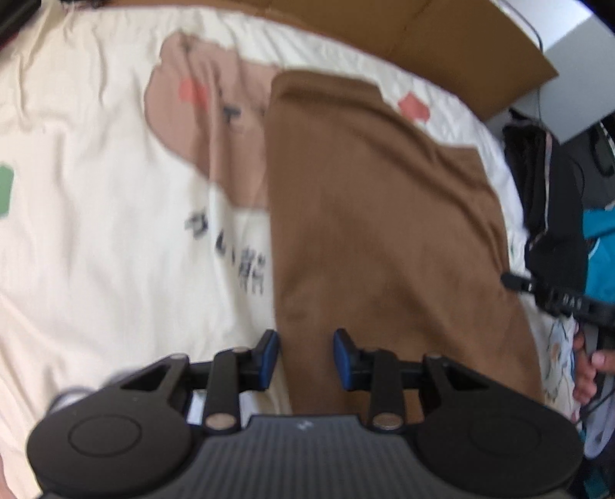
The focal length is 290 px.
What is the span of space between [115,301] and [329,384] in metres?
0.137

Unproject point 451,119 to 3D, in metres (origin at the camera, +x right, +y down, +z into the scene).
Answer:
(0.218, -0.216, 0.341)

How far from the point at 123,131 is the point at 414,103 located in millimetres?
344

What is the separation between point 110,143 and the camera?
0.156 meters

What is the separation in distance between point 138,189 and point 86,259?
57 mm

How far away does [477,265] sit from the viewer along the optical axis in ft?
0.782

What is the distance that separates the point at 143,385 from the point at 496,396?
4.28 inches

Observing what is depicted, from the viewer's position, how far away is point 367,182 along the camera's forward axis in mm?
218

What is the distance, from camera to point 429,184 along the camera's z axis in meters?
0.244

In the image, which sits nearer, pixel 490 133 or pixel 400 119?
pixel 400 119

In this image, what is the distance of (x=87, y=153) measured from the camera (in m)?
0.148

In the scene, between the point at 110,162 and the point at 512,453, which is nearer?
the point at 512,453

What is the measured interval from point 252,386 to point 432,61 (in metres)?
0.511

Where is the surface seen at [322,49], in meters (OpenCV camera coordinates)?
(0.023, -0.278, 0.288)

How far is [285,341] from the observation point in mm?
166

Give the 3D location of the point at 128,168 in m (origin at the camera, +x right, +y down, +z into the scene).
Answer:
(-0.119, -0.066, 0.159)

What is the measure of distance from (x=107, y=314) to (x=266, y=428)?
0.125 meters

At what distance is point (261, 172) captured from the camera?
199 millimetres

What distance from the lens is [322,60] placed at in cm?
27.6

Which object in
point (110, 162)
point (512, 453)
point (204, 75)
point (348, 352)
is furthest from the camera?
point (204, 75)

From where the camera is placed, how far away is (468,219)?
9.82 inches

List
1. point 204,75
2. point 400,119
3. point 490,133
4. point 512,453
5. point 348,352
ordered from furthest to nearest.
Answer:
point 490,133 > point 400,119 > point 204,75 > point 348,352 > point 512,453

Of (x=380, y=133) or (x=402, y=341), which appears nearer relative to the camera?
(x=402, y=341)
